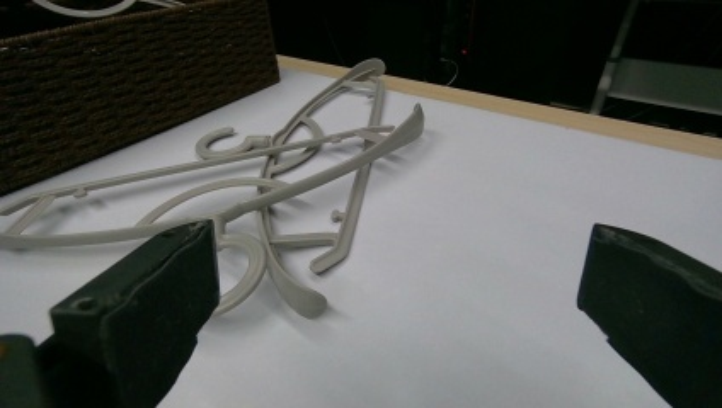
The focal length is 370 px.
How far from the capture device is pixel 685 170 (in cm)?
31.0

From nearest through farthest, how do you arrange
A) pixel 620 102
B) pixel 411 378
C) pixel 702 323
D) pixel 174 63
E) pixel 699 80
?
pixel 702 323 < pixel 411 378 < pixel 174 63 < pixel 699 80 < pixel 620 102

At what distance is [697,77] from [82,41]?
5.678ft

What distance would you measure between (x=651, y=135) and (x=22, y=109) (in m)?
0.63

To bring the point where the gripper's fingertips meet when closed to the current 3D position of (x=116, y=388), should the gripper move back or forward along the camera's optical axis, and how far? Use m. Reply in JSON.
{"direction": "back", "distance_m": 0.056}

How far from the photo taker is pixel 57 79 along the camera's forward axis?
347 mm

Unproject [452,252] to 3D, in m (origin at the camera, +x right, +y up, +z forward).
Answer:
(0.064, -0.034, 0.259)

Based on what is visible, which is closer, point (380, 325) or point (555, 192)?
point (380, 325)

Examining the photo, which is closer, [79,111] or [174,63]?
[79,111]

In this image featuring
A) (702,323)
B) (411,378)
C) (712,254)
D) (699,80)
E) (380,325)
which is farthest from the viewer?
(699,80)

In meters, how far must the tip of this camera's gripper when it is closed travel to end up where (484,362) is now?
0.13

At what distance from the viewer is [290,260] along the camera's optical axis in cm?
26.3

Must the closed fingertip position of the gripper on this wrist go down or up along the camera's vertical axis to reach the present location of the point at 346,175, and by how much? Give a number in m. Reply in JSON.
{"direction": "up", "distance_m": 0.032}

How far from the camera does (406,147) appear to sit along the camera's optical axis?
1.232ft

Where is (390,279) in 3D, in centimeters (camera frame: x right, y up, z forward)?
(2.0, -5.0, 24.4)

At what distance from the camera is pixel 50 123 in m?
0.35

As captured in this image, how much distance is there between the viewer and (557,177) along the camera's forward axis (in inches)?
12.51

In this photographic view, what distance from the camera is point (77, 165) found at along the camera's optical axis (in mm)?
389

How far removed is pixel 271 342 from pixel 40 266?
20.5 centimetres

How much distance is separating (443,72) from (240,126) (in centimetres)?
148.1

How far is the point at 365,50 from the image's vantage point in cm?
150.3

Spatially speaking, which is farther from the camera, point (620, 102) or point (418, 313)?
point (620, 102)

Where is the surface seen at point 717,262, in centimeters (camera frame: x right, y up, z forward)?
(22.7, -3.7, 23.4)

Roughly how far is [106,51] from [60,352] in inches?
16.41

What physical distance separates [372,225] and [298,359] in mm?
117

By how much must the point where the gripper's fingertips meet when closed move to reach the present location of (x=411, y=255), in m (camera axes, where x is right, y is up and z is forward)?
(0.027, -0.030, 0.146)

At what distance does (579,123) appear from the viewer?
1.422 feet
